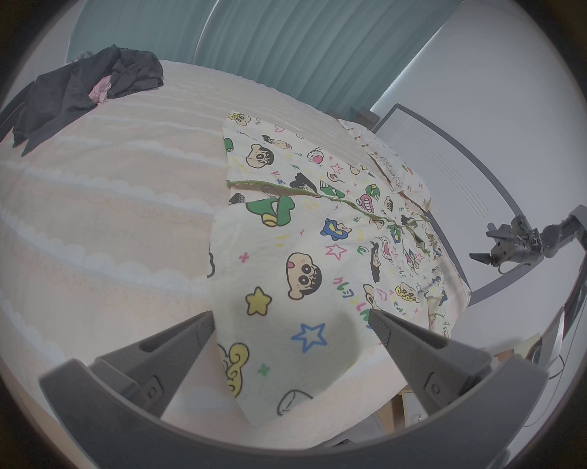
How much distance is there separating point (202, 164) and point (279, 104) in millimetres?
617

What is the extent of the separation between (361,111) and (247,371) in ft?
6.261

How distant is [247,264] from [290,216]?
6.0 centimetres

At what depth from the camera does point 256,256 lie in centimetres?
11.8

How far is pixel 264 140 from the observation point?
10.49 inches

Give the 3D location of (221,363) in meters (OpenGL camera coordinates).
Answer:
(-0.046, -0.083, -0.078)

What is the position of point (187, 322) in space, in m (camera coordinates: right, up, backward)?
(-0.055, -0.046, -0.066)

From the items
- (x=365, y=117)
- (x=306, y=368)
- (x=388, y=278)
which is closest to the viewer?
(x=306, y=368)

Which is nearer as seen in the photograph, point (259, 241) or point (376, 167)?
point (259, 241)

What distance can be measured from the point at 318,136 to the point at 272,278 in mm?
519

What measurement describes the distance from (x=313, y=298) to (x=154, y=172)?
208mm

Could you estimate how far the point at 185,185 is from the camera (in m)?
0.142

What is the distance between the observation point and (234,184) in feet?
0.548

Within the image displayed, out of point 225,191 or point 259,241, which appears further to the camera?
point 225,191

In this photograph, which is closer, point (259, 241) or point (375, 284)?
point (259, 241)

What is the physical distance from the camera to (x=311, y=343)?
4.17 inches

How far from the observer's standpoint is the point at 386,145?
93.5cm

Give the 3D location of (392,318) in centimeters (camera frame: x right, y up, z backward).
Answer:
(5.2, -4.4, -6.8)

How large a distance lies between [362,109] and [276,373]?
1925 millimetres

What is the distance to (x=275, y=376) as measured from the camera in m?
0.085

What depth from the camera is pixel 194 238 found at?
120 mm

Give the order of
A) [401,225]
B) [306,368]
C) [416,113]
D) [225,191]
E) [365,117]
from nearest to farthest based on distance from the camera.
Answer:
[306,368] < [225,191] < [401,225] < [416,113] < [365,117]

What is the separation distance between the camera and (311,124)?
551mm
